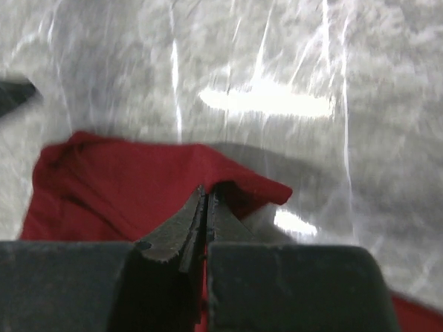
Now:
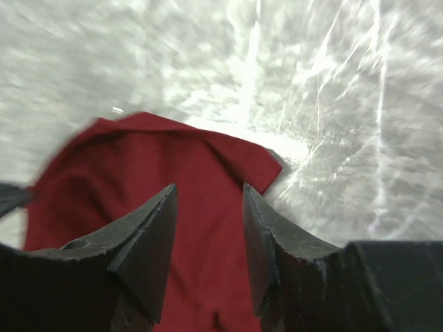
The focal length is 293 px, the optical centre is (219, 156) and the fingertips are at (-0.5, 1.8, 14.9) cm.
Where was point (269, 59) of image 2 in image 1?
[196, 87]
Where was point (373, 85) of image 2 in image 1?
[333, 113]
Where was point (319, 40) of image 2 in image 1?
[253, 54]
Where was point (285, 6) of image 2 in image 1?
[202, 9]
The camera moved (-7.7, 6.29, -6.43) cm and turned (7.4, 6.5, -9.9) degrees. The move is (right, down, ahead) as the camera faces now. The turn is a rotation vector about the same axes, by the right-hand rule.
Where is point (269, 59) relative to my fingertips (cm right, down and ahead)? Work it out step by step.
Match in image 1: (196, 87)
Lens distortion: small
Corrected for the turn = (196, 87) rotated by (-7.4, -6.5, 9.9) degrees = (172, 119)
Disparity in x = 172 − 269 = -97 px
Pixels from centre = 172 − 219 = -47 px
Depth = (focal length × move right − pixels from centre × move ahead) / disparity = (293 × (-7.7) − (-47) × (-6.43)) / (-97) = (-2256.1 − 302.21) / (-97) = -2558.31 / (-97) = 26.4 cm
Right of the camera ≈ 4.5 cm
Down from the camera ≈ -8.9 cm
Offset = (right, down, depth) − fingertips = (4.5, -8.9, 26.4) − (-0.5, 1.8, 14.9) = (5.0, -10.7, 11.5) cm
Between the fingers? no
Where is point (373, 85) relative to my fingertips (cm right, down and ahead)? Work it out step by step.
Match in image 1: (333, 113)
Lens distortion: small
Corrected for the turn = (333, 113) rotated by (-7.4, -6.5, 9.9) degrees = (298, 168)
Disparity in y = 168 − 85 = 83 px
Pixels from centre = 168 − 156 = 12 px
Depth = (focal length × move down − pixels from centre × move ahead) / disparity = (293 × 6.29 − 12 × (-6.43)) / 83 = (1842.97 − (-77.16)) / 83 = 1920.13 / 83 = 23.1 cm
Right of the camera ≈ 12.3 cm
Down from the camera ≈ -5.7 cm
Offset = (right, down, depth) − fingertips = (12.3, -5.7, 23.1) − (-0.5, 1.8, 14.9) = (12.8, -7.5, 8.2) cm
Between the fingers? no
